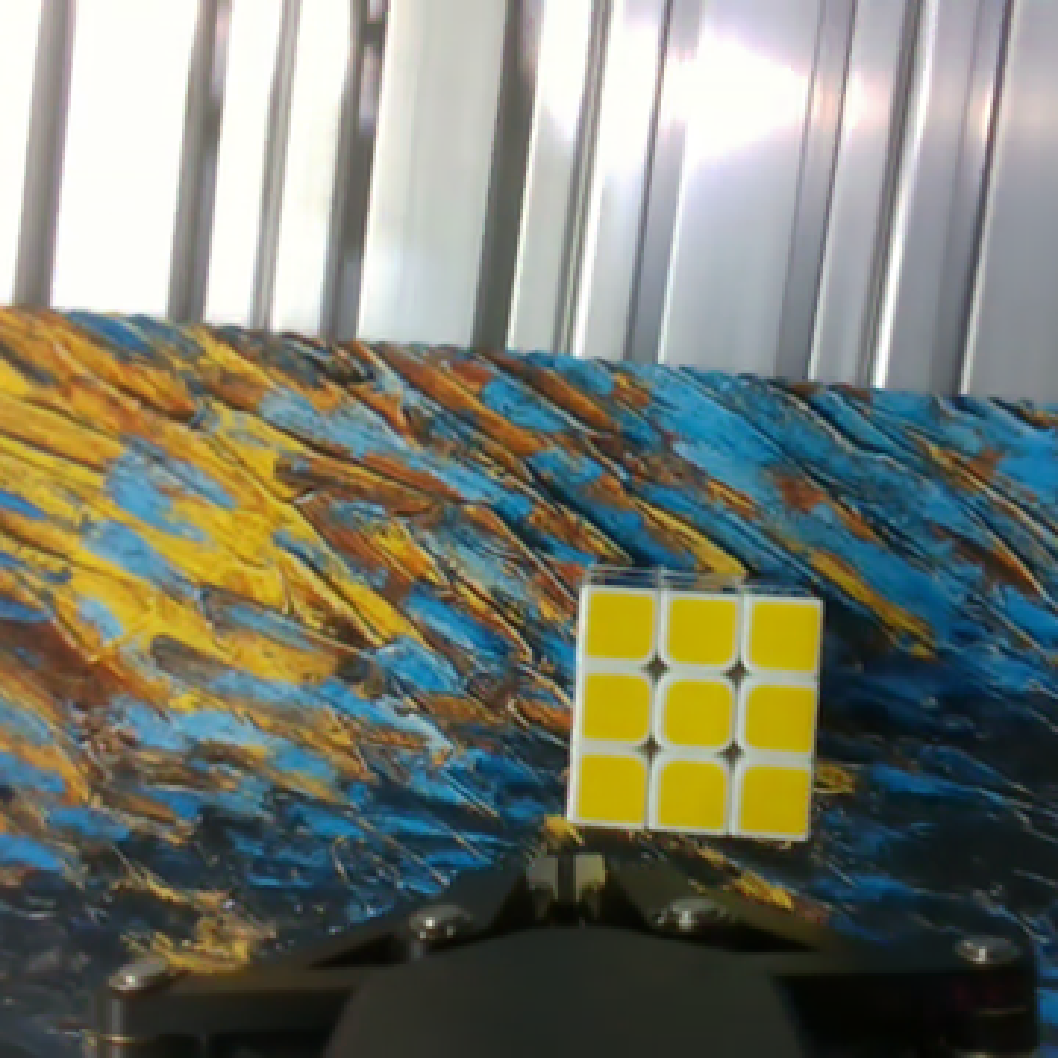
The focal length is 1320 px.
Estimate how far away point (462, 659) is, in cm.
34.6
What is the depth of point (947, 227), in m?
0.34
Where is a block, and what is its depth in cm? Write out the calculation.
Position in the image: (689, 803)
Endpoints: (687, 829), (692, 753)
Span in the image = sqrt((692 - 687)^2 + (829 - 753)^2) = 76 px
Physical span: about 1.9 cm
Depth = focal length * physical span / span in the image = 1320 * 1.9 / 76 = 33.0 cm
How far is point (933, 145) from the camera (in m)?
0.34
